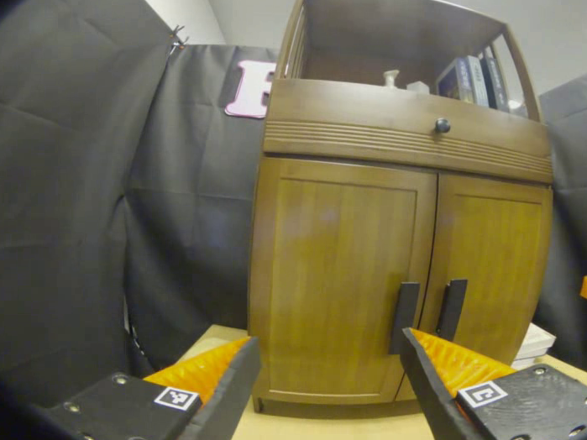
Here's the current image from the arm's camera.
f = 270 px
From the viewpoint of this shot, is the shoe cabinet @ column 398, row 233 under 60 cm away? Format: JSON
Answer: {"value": true}
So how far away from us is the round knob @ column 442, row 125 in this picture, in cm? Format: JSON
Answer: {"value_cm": 28.6}
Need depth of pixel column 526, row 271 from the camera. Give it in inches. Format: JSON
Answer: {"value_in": 11.3}
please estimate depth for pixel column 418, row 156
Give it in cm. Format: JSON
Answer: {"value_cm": 30.0}
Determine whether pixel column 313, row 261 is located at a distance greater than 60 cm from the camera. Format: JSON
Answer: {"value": false}
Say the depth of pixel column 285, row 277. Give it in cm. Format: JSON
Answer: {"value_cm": 32.8}
